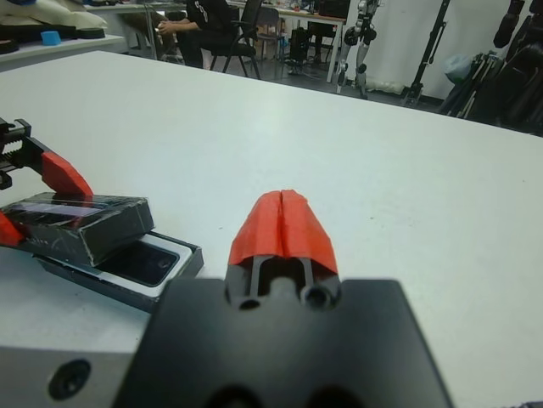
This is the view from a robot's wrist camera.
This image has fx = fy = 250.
The camera sees pixel (92, 110) at a depth of 16.5 inches.
From the lens, pixel (491, 17) is about 93.1 inches away.
From the lens, pixel (242, 137) is about 15.0 inches away.
The z-distance from the camera to pixel (255, 112) is 18.2 inches.
Of the two, pixel (162, 93) and pixel (303, 170), the farther is pixel (162, 93).
Measured from the camera, pixel (336, 194) is 11.4 inches away.
